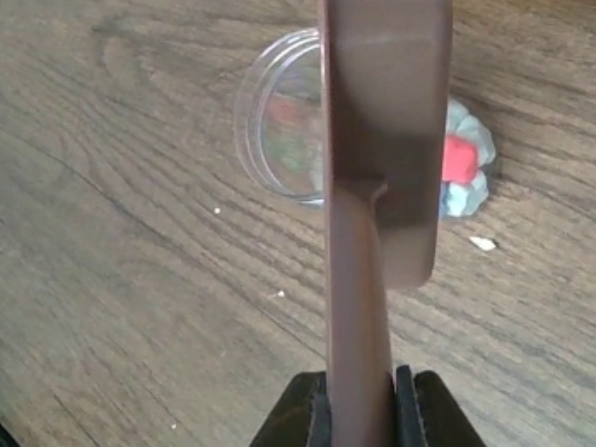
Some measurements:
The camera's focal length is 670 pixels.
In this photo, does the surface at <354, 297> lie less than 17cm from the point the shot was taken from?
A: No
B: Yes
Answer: B
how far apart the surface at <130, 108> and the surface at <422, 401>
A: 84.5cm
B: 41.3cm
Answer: B
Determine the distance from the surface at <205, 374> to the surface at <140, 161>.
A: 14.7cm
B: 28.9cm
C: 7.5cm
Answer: A
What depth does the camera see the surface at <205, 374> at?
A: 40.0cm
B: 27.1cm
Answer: A
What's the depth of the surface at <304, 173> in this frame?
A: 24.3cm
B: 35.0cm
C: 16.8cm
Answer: A
